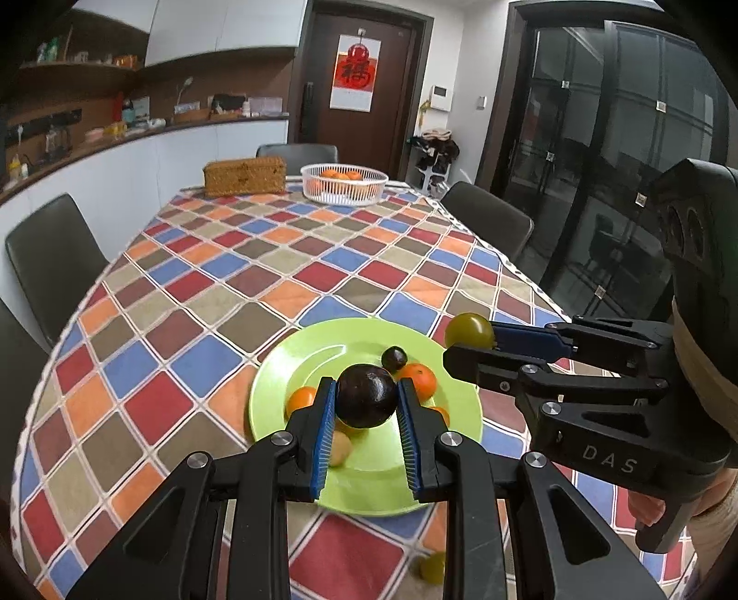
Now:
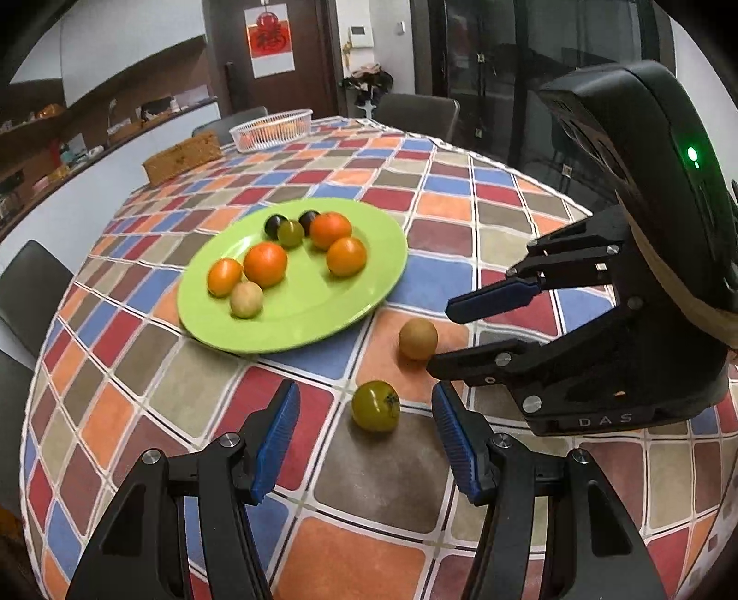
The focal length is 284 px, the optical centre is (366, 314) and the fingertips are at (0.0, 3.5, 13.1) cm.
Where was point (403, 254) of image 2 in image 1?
[479, 422]
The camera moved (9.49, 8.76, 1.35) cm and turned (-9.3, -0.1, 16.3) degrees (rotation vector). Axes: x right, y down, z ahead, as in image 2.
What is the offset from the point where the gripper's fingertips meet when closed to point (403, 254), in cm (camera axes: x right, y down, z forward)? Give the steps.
Same point in image 1: (479, 422)
Lens distortion: too large to triangulate
Depth by eye ≈ 23.0 cm
Right of the camera = (x - centre x) · depth / focal length = (403 - 366) · 23.0 / 284 = 3.0 cm
Down from the camera = (y - centre y) · depth / focal length = (254 - 314) · 23.0 / 284 = -4.9 cm
Offset = (right, down, depth) - fingertips = (3.0, -4.9, 23.0) - (0.0, 3.5, 13.1) = (3.0, -8.4, 9.9) cm
Between the fingers? no
